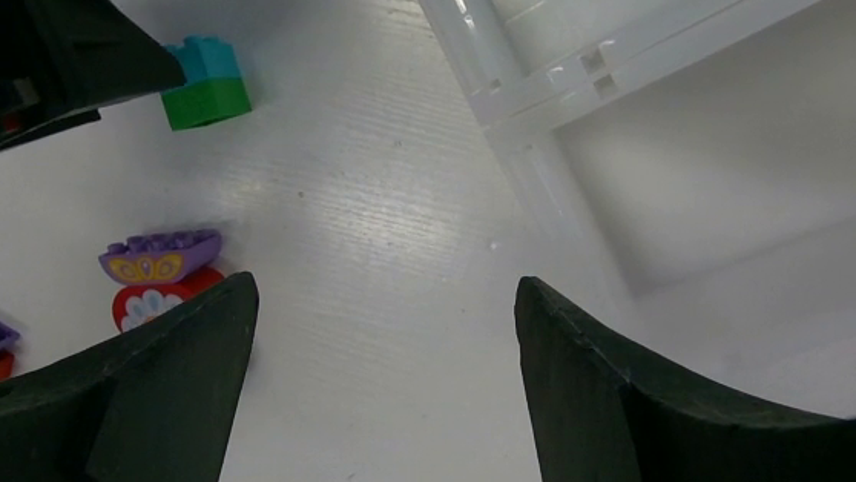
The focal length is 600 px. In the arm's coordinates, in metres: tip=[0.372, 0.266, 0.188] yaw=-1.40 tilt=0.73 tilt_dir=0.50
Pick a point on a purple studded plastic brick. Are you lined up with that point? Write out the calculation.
Purple studded plastic brick: at (158, 257)
Spot straight below the gripper: (491, 190)
Offset right in the image: about -0.179 m
Offset up in the image: about -0.039 m
Image right, in the arm's axes = (cos(yaw), sin(yaw)) = (cos(-1.40), sin(-1.40)) = (0.170, -0.985)
Image up, in the arm's axes = (-sin(yaw), cos(yaw)) = (0.985, 0.170)
Move = offset right * image right + offset up * image up = -0.179 * (0.170, -0.985) + (-0.039) * (0.985, 0.170) = (-0.069, 0.170) m
New position = tip + move = (0.372, 0.266) + (-0.069, 0.170) = (0.303, 0.436) m
Distance to move = sqrt((-0.069)^2 + 0.170^2) = 0.183 m
Lined up (within 0.02 m)? 0.183 >= 0.02, so no
